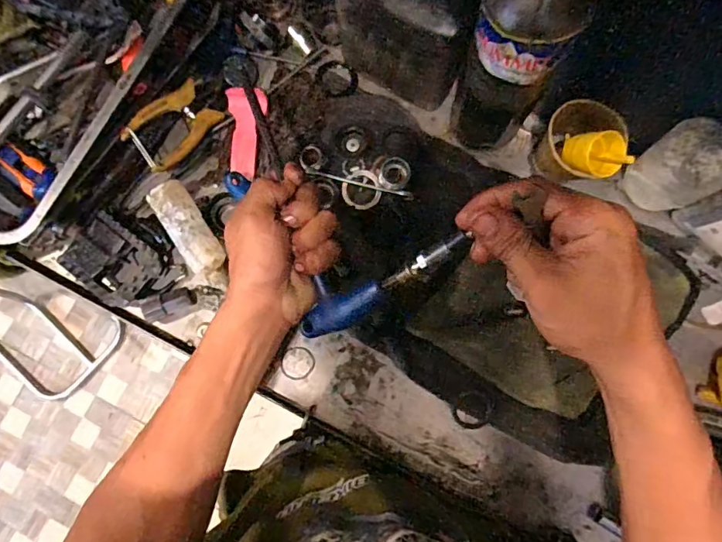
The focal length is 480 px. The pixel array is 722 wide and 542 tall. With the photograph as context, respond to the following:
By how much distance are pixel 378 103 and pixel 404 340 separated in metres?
0.273

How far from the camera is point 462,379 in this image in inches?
19.71

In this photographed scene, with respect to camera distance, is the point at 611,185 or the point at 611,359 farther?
the point at 611,185

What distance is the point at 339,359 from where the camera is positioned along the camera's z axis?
1.677 ft

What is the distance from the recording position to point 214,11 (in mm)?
542

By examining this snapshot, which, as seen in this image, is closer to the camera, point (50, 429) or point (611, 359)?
point (611, 359)

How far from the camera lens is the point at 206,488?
35.0 cm

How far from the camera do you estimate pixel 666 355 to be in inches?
10.28

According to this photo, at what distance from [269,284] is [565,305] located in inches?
8.02

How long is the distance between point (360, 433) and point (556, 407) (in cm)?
20.4

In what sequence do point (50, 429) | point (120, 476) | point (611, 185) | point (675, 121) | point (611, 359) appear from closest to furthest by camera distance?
point (611, 359) → point (120, 476) → point (675, 121) → point (611, 185) → point (50, 429)

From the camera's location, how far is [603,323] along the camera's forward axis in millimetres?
257

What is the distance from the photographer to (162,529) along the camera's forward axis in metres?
0.328

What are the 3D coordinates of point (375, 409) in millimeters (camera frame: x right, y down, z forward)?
(15, 145, 499)

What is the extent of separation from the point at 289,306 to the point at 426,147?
27.4 cm

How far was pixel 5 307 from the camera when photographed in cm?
141.2

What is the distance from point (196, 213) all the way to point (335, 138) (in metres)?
0.178

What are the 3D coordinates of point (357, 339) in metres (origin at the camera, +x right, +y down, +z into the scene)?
(-0.003, 0.074, 0.515)

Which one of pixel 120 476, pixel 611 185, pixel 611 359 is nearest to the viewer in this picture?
pixel 611 359

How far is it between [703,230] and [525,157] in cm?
19.6

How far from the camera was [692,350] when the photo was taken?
0.514 m

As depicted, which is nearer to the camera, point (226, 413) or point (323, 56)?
point (226, 413)

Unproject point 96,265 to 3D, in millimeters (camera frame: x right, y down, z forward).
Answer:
(-277, -5, 498)
